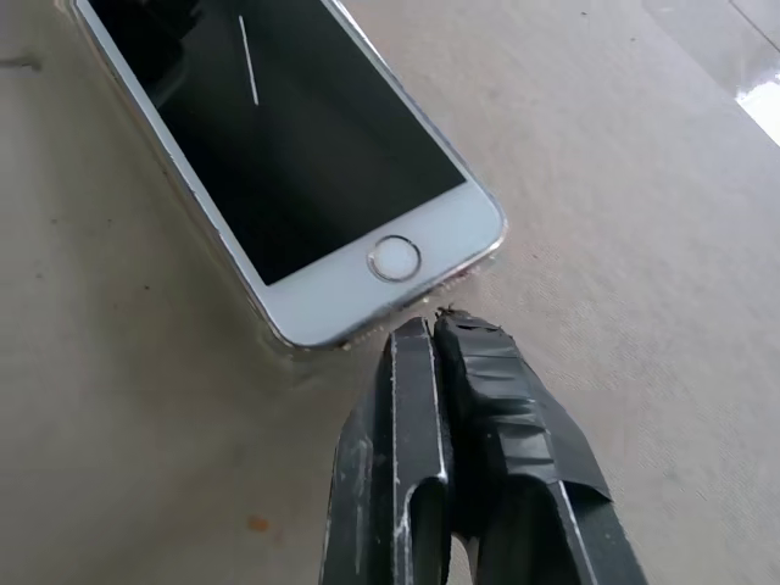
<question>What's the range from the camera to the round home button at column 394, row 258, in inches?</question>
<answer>4.2</answer>
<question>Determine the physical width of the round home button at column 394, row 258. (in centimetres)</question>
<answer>1.1</answer>
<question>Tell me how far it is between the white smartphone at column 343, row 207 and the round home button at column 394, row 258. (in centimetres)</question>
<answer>1.6</answer>
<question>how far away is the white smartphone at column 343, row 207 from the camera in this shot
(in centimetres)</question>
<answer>10.6</answer>
